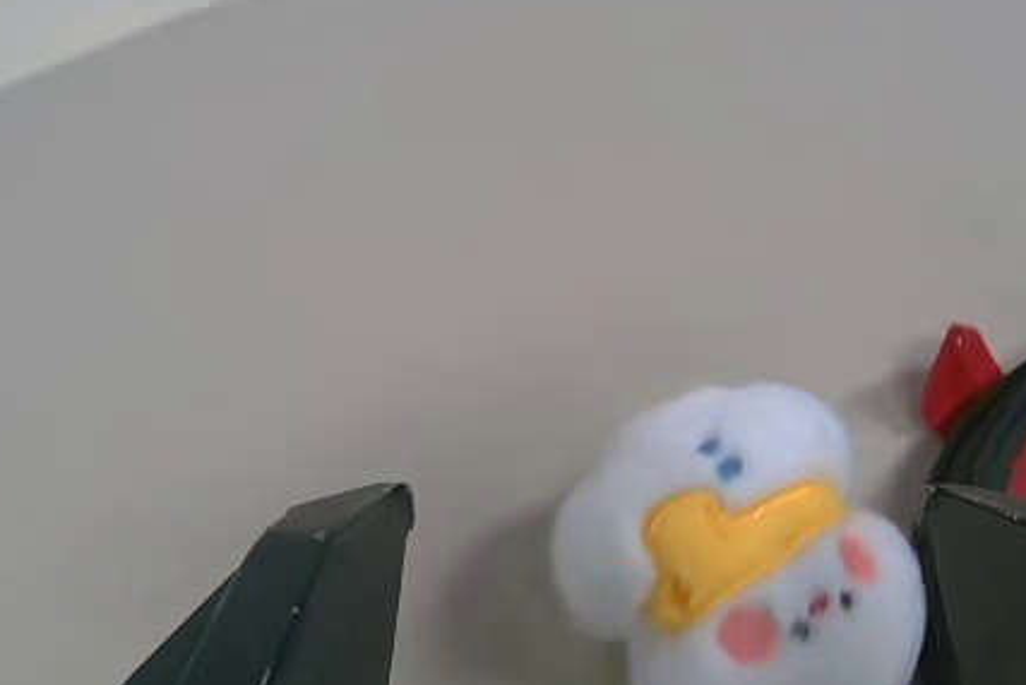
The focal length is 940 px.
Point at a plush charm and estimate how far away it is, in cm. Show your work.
Position in the image: (762, 599)
Opposite edges: (628, 654), (878, 516)
Apparent span = √((878 - 628)² + (654 - 516)²) = 286 px
Actual span ≈ 4.8 cm
Distance = focal length · actual span / apparent span = 940 · 4.8 / 286 = 15.8 cm
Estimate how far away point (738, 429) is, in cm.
15.9
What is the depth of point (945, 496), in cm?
10.5
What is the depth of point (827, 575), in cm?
14.8
